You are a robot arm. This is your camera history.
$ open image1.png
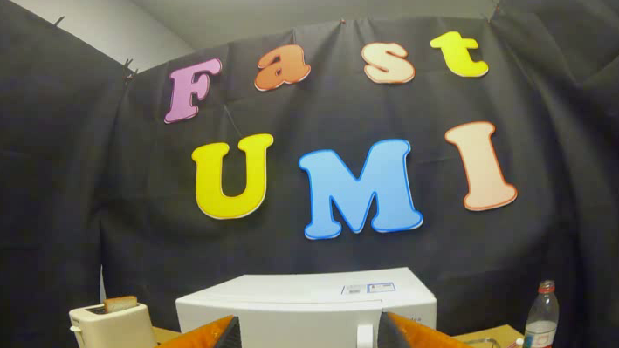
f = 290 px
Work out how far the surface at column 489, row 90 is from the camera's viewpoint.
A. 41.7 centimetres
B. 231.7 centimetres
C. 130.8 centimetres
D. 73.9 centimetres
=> D
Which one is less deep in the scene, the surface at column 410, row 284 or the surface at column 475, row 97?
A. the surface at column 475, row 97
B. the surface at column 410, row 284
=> B
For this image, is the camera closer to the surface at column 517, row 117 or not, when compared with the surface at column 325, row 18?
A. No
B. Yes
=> B
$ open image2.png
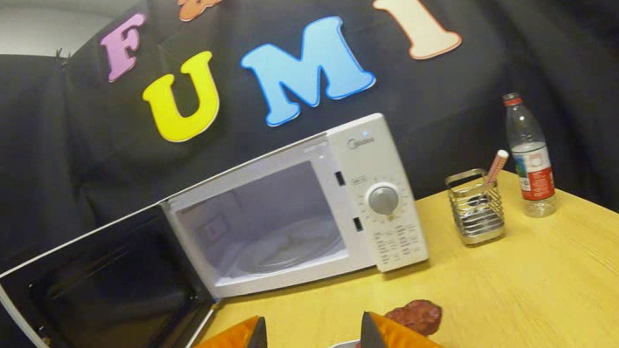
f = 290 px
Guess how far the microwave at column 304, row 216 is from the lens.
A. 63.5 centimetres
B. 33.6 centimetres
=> A
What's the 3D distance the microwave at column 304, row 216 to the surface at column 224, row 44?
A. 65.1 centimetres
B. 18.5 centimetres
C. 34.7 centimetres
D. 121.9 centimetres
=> A
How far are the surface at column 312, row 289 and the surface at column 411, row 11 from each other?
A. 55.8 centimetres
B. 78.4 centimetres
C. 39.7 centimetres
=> B
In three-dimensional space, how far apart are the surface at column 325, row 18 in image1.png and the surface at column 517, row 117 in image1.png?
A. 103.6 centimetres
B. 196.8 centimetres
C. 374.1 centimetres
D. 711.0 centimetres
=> B
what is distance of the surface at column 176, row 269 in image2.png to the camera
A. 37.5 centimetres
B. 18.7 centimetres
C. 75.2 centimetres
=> A
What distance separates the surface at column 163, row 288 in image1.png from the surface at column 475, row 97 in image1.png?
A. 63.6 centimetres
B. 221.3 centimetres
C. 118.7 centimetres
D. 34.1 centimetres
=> C
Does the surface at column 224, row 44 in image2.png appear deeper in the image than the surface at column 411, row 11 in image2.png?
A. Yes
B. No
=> A
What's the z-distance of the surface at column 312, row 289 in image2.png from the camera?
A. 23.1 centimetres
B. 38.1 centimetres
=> B
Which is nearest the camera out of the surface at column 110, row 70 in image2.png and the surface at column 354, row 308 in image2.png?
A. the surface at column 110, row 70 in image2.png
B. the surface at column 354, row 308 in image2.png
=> B
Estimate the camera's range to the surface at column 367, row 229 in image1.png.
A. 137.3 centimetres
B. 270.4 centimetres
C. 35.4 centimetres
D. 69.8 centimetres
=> D
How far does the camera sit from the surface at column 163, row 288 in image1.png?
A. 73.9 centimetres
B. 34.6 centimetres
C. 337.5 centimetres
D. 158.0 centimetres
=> A
